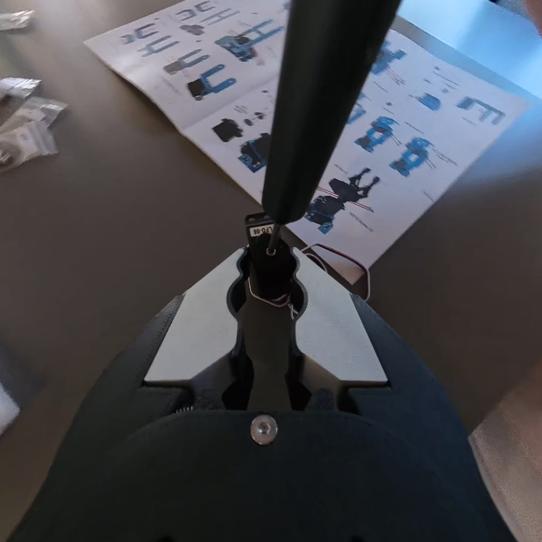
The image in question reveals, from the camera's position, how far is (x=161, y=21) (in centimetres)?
28.8

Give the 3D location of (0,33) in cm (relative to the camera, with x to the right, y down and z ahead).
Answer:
(-32.9, -28.9, 27.7)

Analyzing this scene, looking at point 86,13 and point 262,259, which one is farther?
point 86,13

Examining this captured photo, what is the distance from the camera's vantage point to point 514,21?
0.293m

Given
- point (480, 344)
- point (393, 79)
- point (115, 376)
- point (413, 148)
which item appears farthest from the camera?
point (393, 79)

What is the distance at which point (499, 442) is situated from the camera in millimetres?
129

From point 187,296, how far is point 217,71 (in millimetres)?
259

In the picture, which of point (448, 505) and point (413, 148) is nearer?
point (448, 505)

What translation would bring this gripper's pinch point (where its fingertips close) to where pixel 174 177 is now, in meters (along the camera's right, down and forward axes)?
(-0.083, -0.067, 0.044)

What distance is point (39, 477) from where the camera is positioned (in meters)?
0.122

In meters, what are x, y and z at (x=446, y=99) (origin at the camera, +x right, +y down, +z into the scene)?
(0.182, -0.179, 0.236)

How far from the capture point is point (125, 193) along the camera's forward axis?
19.1cm

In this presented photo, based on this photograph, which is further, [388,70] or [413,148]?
[388,70]

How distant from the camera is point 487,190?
0.635 ft

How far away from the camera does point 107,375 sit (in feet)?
0.214

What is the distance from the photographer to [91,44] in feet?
0.886

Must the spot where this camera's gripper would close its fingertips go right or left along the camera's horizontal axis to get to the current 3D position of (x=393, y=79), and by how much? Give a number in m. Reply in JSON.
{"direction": "right", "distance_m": 0.134}

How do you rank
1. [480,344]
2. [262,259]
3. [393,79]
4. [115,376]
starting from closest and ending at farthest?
1. [115,376]
2. [262,259]
3. [480,344]
4. [393,79]

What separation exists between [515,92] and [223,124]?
30.9 centimetres

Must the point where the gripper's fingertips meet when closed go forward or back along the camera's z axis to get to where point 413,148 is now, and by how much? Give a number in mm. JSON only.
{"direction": "forward", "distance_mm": 58}

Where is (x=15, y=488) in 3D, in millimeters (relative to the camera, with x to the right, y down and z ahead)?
(-135, 115, 120)

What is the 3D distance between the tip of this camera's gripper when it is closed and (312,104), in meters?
0.109

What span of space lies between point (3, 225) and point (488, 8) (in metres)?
0.605

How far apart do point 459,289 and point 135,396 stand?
0.655ft

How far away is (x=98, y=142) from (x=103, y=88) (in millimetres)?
81

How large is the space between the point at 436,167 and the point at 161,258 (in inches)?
9.69

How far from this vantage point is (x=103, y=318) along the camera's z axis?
15.3 centimetres
